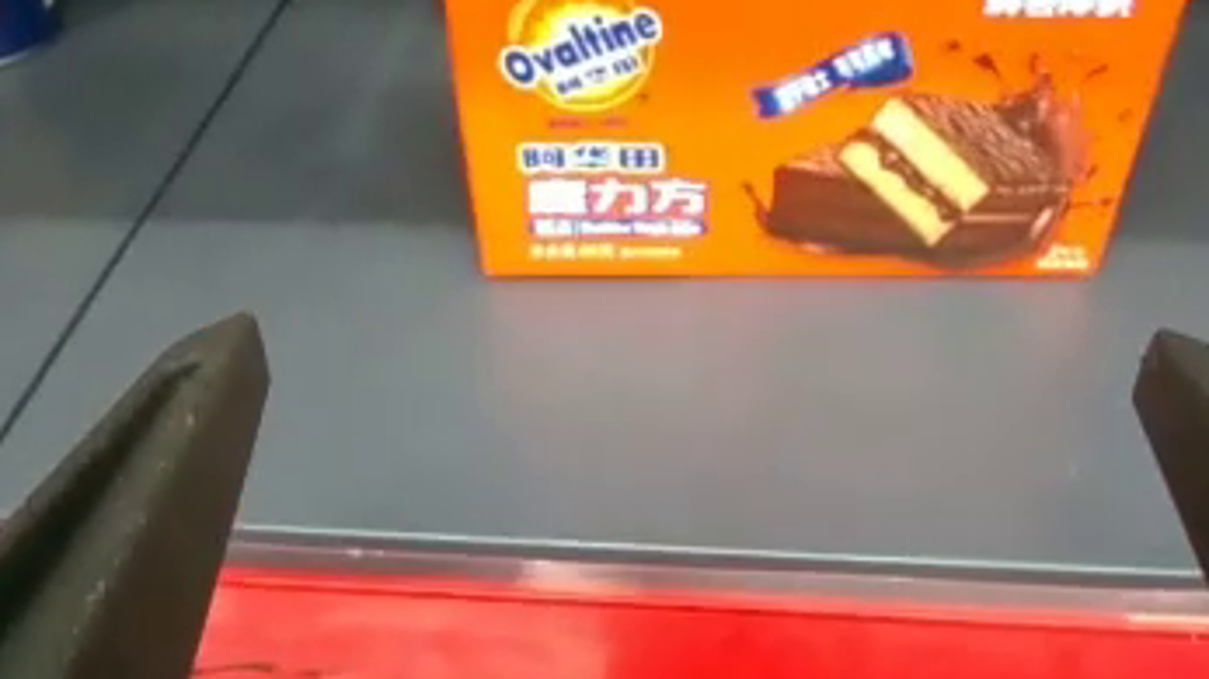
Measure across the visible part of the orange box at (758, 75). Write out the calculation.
Actual size ≈ 16.6 cm
Edge pixels: (453, 81), (1160, 68)
Size in pixels = √((1160 − 453)² + (81 − 68)²) = 707 px
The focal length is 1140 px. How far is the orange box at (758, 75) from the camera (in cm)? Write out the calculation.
Depth = focal length × actual size ÷ size in pixels = 1140 × 16.6 ÷ 707 = 26.8 cm
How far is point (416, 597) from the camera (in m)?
0.252
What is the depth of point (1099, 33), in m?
0.258
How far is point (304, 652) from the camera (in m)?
0.260
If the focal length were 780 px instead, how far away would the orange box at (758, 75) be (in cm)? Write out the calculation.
Depth = focal length × actual size ÷ size in pixels = 780 × 16.6 ÷ 707 = 18.3 cm
